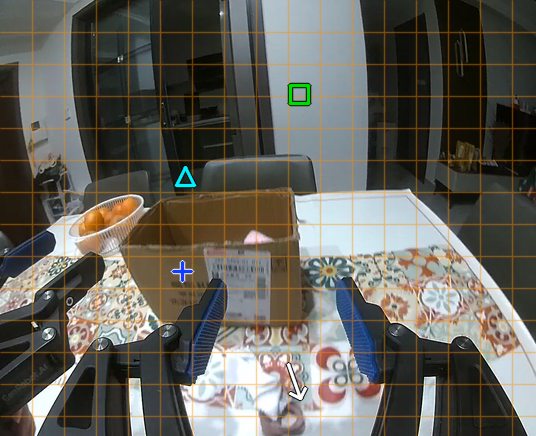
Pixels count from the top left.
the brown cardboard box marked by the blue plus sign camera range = 28 cm
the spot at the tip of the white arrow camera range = 23 cm
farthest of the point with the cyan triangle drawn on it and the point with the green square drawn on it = the point with the cyan triangle drawn on it
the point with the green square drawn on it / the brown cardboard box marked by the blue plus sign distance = 131 cm
